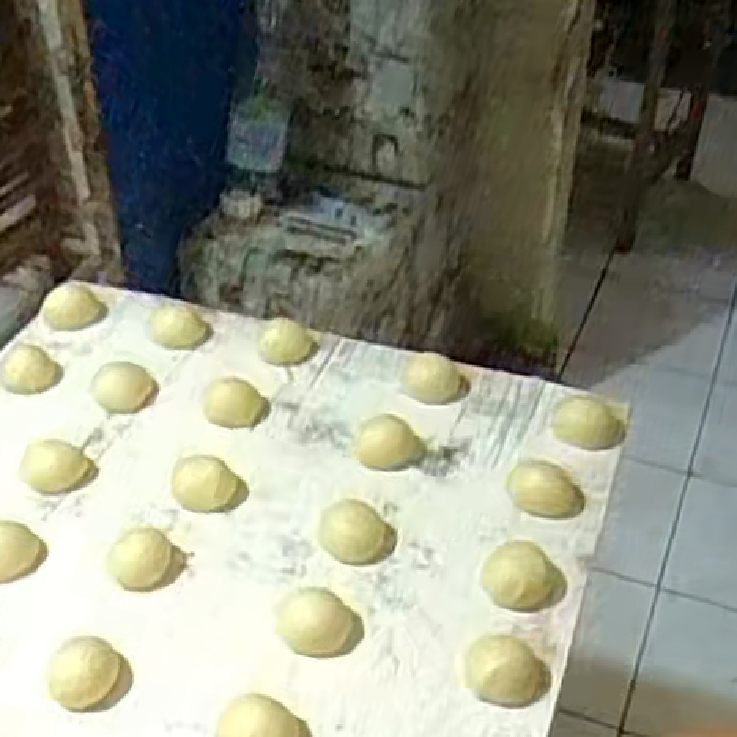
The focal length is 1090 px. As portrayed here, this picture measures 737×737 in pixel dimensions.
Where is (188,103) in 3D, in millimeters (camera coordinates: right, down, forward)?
(-272, -399, 1647)

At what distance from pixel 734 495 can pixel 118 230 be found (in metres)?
1.346

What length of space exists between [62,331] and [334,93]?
0.797 meters

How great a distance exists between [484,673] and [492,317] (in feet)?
5.926

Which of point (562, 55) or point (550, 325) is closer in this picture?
point (562, 55)

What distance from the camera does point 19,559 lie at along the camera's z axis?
839 mm

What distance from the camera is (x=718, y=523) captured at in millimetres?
2110

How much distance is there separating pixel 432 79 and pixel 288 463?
0.992 meters

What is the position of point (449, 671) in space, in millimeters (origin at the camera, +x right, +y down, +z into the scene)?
(57, 215, 763)

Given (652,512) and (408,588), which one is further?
(652,512)

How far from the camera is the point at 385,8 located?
164.4cm

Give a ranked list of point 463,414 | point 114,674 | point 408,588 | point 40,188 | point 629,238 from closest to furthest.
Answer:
point 114,674 → point 408,588 → point 463,414 → point 40,188 → point 629,238

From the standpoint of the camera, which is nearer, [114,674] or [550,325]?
[114,674]

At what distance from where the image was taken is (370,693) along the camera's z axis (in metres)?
0.750

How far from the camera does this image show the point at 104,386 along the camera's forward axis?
1000mm

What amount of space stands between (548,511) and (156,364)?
39.3cm

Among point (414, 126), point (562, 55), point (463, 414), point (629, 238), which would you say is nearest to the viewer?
point (463, 414)

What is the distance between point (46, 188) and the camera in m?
2.512

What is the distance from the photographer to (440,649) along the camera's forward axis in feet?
2.547

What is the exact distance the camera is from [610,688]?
1.825 metres

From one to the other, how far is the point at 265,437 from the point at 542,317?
5.908 ft

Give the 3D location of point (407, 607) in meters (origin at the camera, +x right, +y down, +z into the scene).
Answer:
(0.029, 0.178, 0.803)

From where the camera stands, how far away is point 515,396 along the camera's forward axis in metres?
1.008
